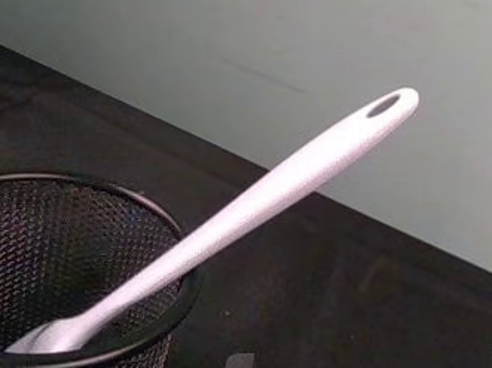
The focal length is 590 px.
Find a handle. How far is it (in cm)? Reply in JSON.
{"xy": [361, 131], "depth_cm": 17.8}
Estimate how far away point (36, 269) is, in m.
0.222
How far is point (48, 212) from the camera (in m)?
0.216
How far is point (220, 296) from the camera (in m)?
0.338
